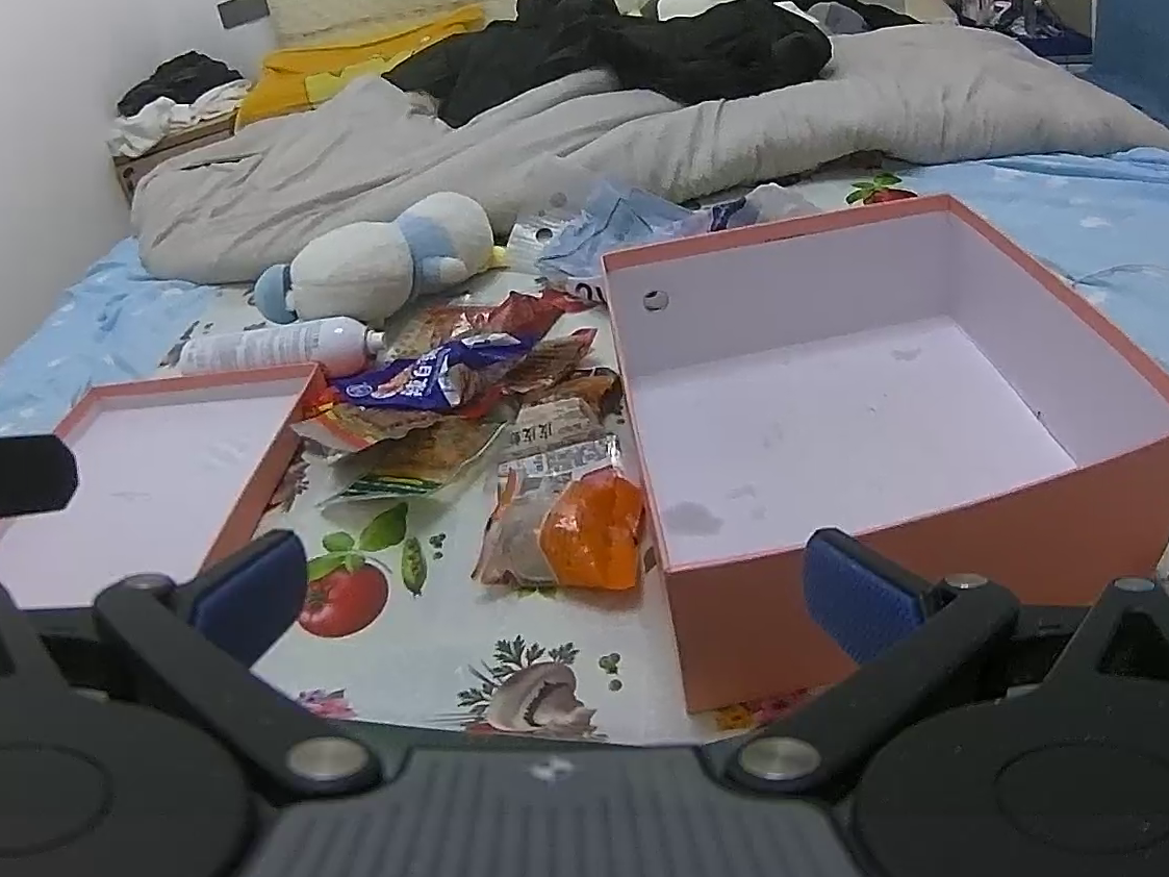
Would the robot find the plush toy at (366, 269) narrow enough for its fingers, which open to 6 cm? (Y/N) N
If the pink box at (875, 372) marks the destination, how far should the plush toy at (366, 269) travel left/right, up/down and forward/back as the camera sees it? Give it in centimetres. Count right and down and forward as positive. [45.0, 10.0, -16.2]
